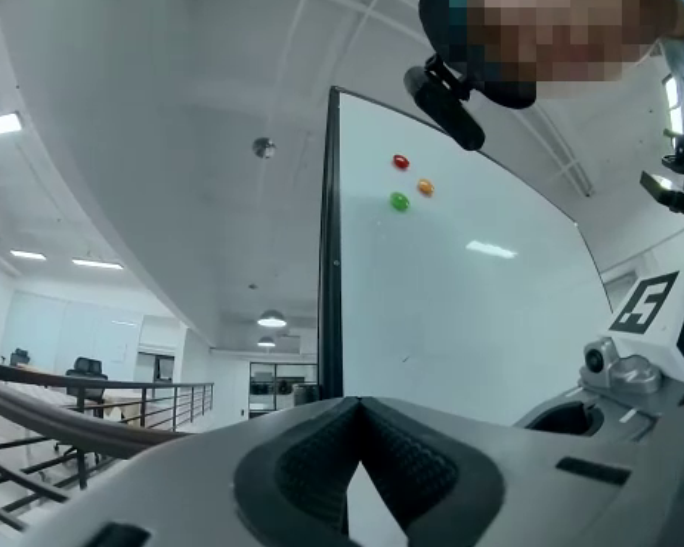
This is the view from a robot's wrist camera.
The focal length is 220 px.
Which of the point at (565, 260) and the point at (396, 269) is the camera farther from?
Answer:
The point at (565, 260).
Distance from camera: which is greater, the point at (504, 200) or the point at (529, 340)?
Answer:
The point at (504, 200).
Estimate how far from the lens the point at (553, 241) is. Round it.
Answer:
About 48 cm.
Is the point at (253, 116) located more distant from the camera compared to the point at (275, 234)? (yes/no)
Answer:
No.
